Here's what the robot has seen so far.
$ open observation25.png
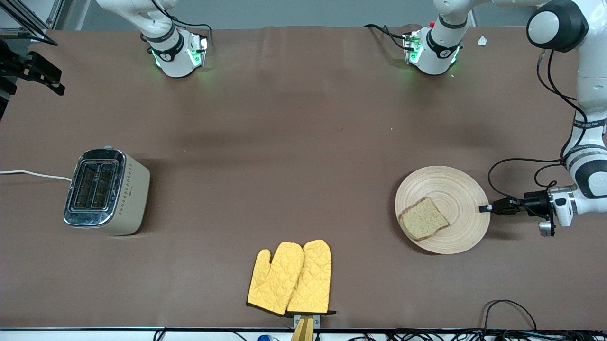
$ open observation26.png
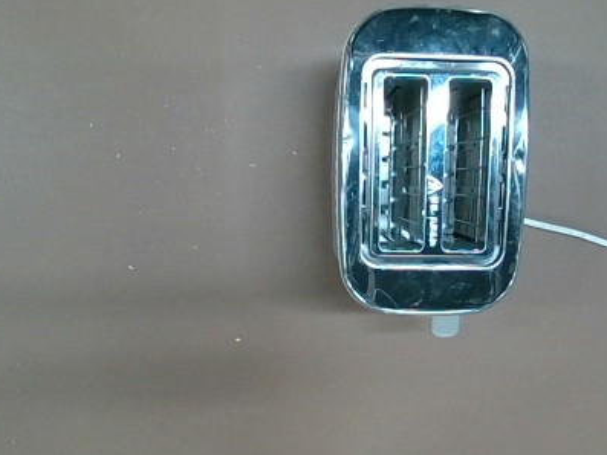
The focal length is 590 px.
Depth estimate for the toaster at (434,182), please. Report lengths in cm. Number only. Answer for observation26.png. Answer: 47.5
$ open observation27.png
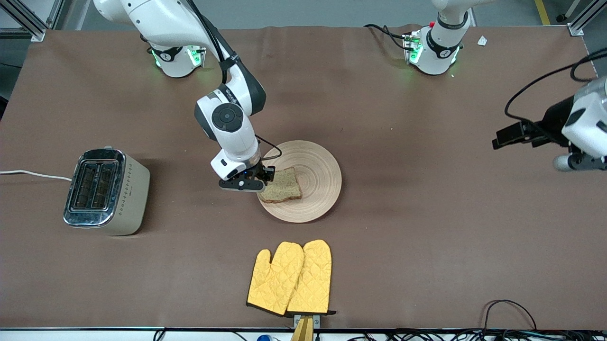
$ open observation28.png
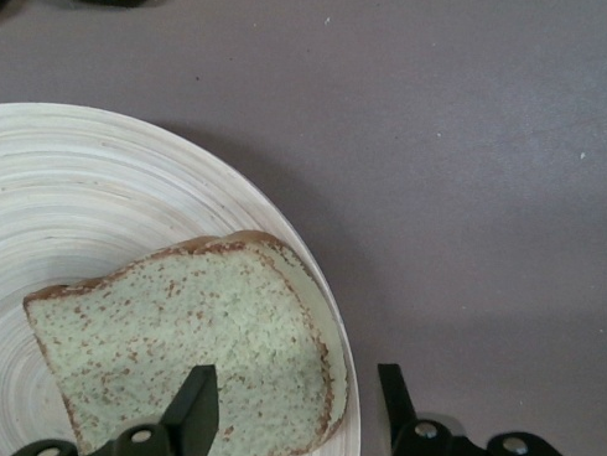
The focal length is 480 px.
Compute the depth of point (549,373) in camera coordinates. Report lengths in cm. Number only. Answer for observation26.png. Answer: 66.7
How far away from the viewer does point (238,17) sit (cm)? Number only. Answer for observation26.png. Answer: 64.7
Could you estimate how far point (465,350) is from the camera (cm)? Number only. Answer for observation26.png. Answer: 66.8
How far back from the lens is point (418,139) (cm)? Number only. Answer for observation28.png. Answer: 25.1
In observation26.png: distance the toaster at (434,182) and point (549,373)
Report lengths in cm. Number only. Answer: 33.8
